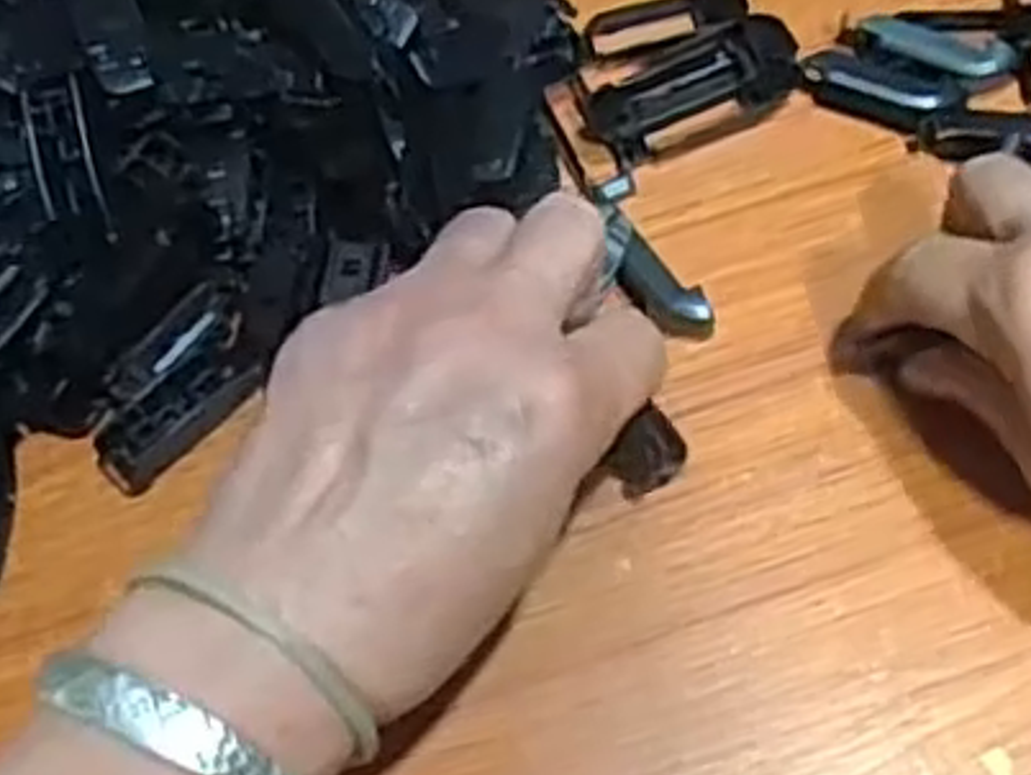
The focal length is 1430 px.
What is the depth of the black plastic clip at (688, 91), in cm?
45.2
